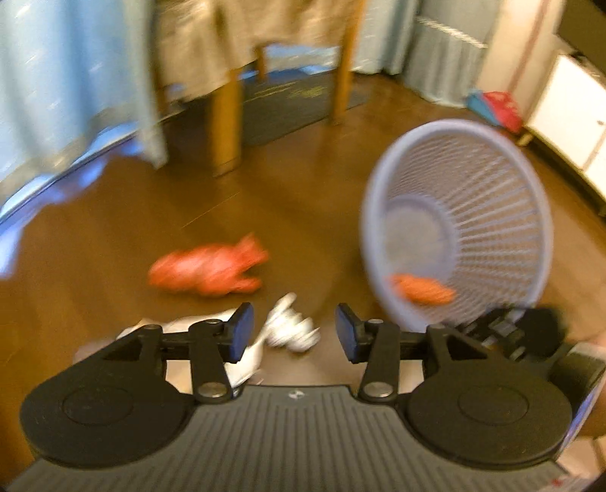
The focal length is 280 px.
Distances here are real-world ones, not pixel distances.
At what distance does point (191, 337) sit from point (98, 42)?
71.2cm

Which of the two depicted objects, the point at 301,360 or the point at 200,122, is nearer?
the point at 301,360

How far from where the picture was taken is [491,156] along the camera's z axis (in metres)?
0.265

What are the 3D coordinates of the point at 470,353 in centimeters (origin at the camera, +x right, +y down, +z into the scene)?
(5.7, 3.6, 7.5)

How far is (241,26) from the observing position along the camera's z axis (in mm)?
276

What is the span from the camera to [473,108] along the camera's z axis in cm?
117.2

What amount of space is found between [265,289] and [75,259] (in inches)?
13.78

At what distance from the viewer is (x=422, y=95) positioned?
1118 millimetres

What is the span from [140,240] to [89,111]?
0.389m

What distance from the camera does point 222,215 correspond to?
0.497 meters

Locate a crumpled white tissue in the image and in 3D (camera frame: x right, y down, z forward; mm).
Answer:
(292,327), at (-5, 108, 357)

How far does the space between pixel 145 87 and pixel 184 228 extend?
251mm

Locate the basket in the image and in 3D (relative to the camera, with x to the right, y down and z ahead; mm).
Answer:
(530, 182), at (273, -72, 242)

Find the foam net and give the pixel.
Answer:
[422,290]

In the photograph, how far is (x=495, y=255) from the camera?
0.310m

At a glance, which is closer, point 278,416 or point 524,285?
point 278,416

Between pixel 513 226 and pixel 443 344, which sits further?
pixel 513 226

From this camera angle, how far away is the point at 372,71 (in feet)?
3.642

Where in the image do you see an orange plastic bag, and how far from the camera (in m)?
(206, 271), 0.362 m

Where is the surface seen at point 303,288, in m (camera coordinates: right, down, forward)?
(0.011, 0.067, 0.427)

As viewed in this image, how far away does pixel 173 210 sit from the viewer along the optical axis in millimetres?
492
